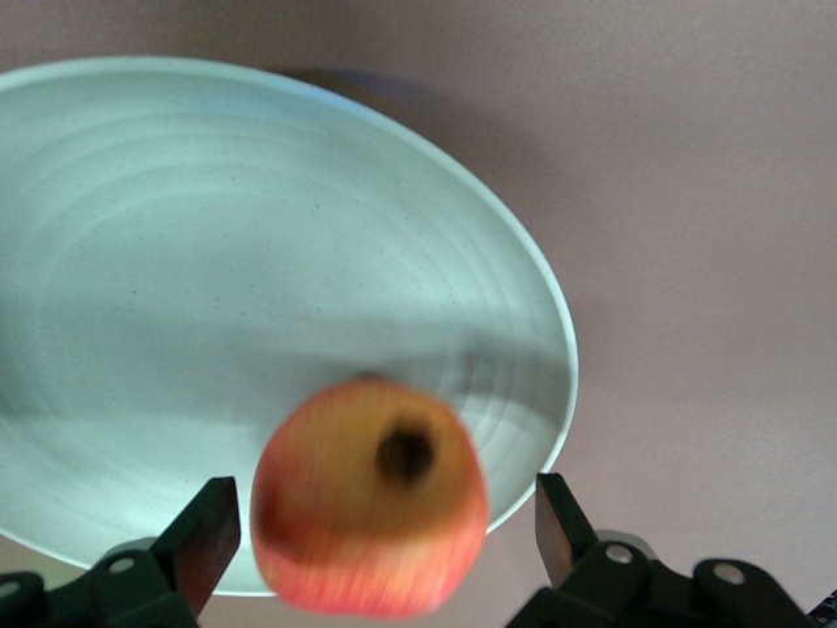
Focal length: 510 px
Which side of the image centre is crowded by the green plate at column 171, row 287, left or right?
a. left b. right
a. left
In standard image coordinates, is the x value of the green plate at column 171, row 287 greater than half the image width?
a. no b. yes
a. no
